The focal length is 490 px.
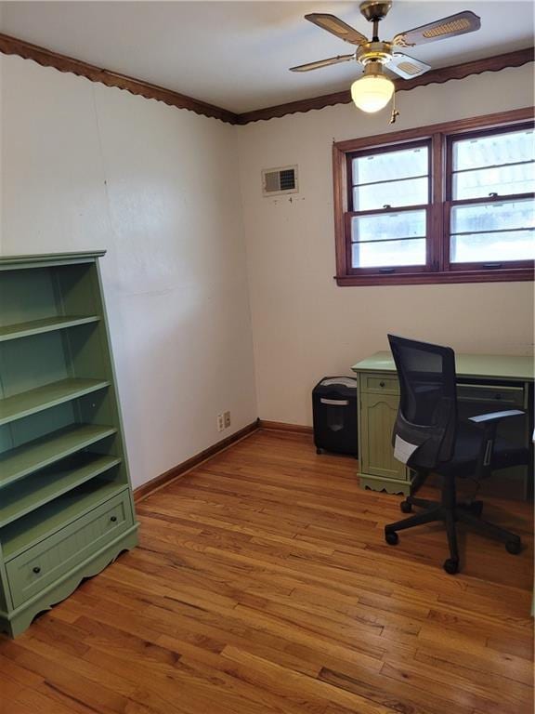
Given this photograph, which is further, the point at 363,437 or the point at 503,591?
the point at 363,437

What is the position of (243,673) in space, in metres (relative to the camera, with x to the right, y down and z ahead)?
(-0.09, 1.20, 1.84)

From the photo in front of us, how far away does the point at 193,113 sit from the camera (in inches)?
138

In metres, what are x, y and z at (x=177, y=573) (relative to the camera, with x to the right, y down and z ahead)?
(-0.45, 1.10, 2.47)

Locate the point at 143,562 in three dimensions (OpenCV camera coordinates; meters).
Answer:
(-0.66, 1.09, 2.57)

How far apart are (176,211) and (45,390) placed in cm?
160

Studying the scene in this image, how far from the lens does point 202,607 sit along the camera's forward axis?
221cm

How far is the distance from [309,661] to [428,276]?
2536 mm

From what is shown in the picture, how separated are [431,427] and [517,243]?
1608 millimetres

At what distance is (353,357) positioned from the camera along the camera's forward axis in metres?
3.88

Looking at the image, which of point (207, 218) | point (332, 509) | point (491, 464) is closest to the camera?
point (491, 464)

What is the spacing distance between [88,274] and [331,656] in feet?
6.70

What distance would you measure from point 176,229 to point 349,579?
248 cm

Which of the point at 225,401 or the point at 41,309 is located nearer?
the point at 41,309

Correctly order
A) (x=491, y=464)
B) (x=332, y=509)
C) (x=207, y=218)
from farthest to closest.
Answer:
(x=207, y=218) > (x=332, y=509) > (x=491, y=464)

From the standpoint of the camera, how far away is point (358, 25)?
97.0 inches

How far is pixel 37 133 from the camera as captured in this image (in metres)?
2.50

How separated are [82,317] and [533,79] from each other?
2.98 metres

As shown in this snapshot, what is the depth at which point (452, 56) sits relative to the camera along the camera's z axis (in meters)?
2.95

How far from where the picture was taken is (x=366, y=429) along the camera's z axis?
10.3 feet

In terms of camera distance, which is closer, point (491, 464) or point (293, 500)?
point (491, 464)

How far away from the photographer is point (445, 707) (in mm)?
1665

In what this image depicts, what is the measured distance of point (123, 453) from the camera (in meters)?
2.66
